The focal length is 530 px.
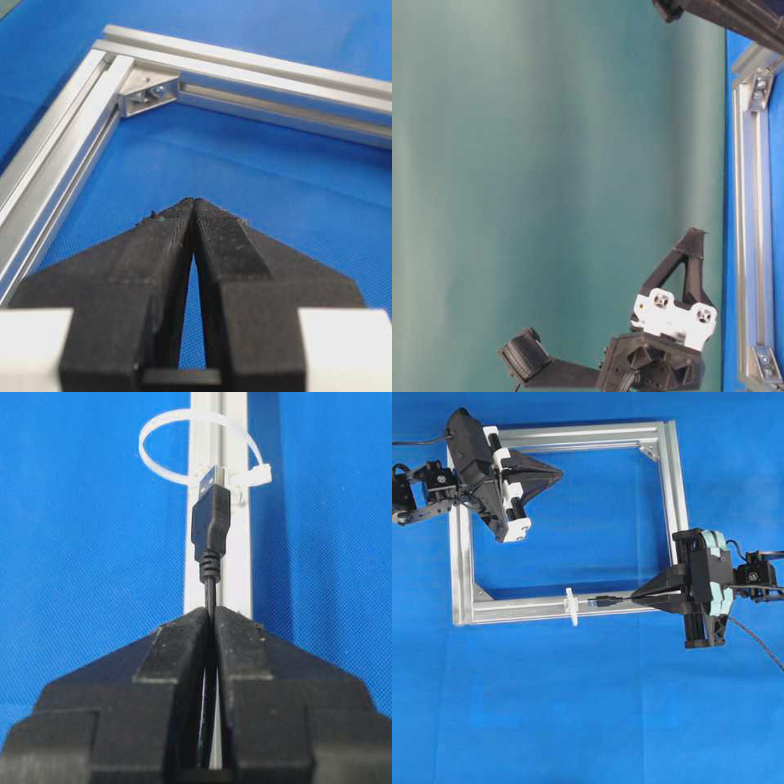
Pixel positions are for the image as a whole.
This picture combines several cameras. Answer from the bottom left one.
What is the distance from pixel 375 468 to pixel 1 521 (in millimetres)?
200

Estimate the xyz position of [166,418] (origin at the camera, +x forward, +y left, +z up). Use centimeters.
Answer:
(20.0, 1.1, 6.3)

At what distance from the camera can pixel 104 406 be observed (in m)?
0.307

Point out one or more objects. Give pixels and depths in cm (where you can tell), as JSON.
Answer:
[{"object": "wire", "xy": [211, 531]}, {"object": "frame bar", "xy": [229, 567], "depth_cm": 23.1}]

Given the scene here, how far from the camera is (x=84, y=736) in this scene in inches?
3.15

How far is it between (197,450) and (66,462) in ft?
0.252

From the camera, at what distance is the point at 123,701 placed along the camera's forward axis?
3.50 inches

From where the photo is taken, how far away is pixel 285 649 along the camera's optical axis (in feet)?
0.372

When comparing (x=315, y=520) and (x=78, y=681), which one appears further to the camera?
(x=315, y=520)

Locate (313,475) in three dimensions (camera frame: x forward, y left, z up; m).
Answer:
(0.288, -0.064, 0.061)

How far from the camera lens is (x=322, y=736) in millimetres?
78

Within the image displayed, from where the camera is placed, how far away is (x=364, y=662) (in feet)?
0.789

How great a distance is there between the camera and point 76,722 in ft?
0.269

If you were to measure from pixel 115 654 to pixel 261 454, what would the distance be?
0.683 feet

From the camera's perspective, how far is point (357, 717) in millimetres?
80

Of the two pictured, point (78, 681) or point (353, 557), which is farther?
point (353, 557)

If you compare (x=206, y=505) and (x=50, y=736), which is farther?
(x=206, y=505)

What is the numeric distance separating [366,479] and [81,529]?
6.10 inches
